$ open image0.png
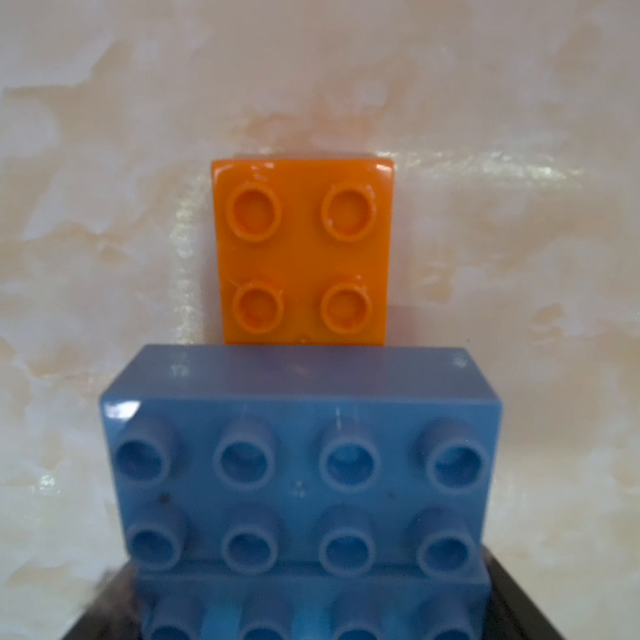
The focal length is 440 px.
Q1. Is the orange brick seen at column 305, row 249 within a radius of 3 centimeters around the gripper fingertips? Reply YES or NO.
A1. NO

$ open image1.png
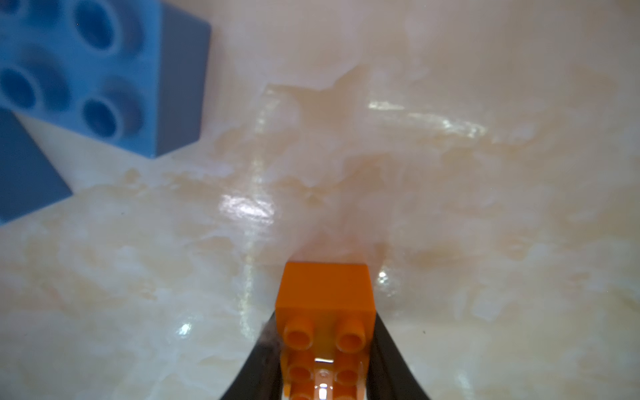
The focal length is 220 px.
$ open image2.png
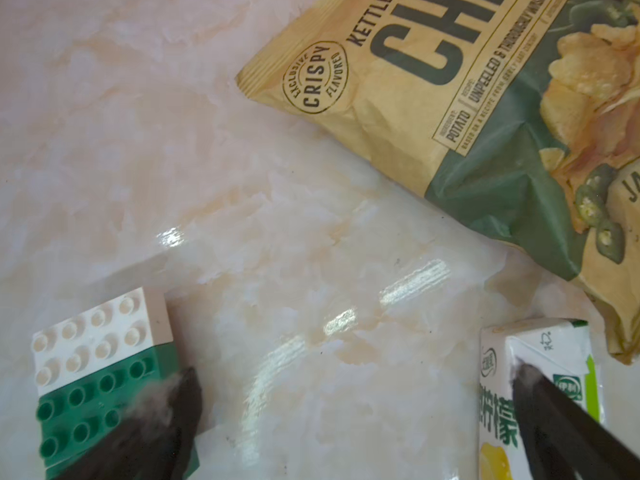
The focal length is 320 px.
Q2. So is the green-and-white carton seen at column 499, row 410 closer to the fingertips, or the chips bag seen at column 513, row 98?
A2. The green-and-white carton is closer.

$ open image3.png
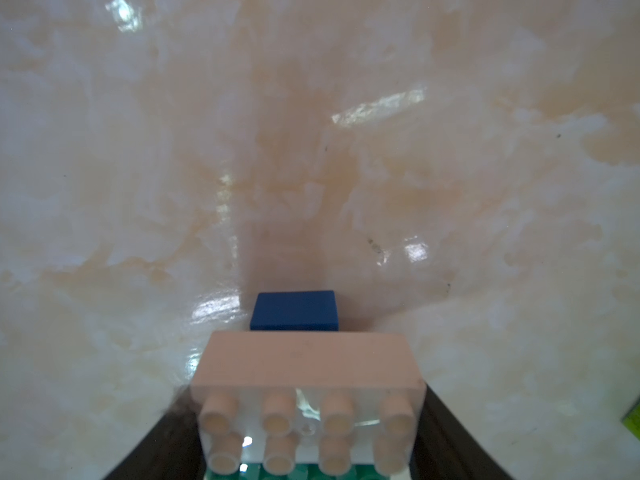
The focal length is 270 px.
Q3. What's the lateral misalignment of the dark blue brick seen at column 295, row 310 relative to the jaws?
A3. Looks like 0.3 centimeters left.

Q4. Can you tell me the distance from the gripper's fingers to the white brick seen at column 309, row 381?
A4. roughly 3.0 centimeters

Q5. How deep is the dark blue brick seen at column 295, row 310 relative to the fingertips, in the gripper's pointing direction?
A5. Roughly 1.6 centimeters.

